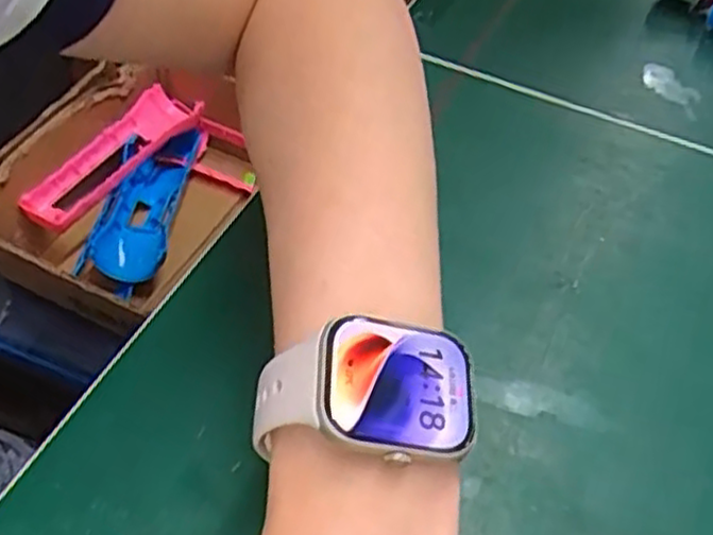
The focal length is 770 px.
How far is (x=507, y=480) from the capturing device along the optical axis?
12.04 inches

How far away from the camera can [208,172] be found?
0.647 m

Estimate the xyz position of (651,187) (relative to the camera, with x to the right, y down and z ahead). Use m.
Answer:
(0.157, -0.043, 0.408)

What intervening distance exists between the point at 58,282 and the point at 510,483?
1.076 feet

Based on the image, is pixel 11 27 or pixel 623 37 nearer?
pixel 11 27

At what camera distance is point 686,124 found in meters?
0.445

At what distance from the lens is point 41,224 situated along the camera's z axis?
22.08 inches

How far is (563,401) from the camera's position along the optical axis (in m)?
0.328

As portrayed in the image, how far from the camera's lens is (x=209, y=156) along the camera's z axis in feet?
2.155

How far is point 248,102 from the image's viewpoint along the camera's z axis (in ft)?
0.975

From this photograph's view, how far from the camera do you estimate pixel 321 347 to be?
213 millimetres

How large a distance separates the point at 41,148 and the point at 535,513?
44.0cm

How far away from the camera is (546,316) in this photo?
1.175ft

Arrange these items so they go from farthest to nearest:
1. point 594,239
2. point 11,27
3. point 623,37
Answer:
point 623,37 > point 594,239 > point 11,27

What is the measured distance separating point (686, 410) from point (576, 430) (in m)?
0.048

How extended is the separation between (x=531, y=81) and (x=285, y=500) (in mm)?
335

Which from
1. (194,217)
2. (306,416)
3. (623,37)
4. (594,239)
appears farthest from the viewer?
(194,217)

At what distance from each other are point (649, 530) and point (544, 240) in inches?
5.82

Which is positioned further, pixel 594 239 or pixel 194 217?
pixel 194 217

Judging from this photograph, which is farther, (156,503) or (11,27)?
(156,503)

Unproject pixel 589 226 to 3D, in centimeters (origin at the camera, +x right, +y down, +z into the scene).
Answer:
(11.8, -2.1, 39.0)

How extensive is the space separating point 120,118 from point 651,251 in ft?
1.389

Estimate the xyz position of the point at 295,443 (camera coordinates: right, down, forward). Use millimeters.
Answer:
(-17, 50, 219)
